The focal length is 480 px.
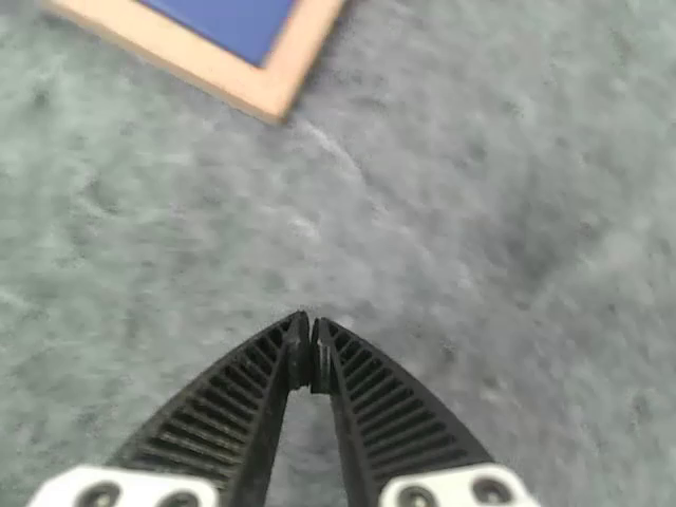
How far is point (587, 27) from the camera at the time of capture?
15.2 centimetres

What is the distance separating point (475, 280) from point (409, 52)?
0.069 metres

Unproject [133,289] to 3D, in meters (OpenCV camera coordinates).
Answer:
(-0.051, 0.011, 0.123)

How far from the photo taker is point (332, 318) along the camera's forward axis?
0.436 ft

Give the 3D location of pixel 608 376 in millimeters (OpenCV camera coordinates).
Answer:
(86, 40, 149)

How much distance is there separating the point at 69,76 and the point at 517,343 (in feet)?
0.468

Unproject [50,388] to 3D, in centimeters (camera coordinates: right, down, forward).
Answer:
(-6.9, 3.5, 11.8)

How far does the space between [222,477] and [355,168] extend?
0.285ft

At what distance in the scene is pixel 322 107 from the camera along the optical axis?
135 mm

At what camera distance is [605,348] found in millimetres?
149

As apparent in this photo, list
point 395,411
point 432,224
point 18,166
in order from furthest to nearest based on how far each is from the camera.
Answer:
point 432,224
point 18,166
point 395,411

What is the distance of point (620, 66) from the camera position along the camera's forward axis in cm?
15.4

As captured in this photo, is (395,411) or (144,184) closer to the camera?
(395,411)

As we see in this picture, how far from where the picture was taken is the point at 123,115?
123 mm

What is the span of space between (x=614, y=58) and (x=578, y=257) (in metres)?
0.065

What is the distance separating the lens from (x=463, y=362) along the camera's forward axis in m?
0.140

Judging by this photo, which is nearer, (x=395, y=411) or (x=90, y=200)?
(x=395, y=411)

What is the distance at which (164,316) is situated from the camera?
0.408 ft

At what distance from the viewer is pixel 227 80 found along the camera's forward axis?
12.1 cm

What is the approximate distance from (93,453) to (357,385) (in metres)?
0.070

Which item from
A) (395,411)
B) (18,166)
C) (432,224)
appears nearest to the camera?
(395,411)

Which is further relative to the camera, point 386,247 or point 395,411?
point 386,247

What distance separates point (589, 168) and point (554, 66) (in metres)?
0.034
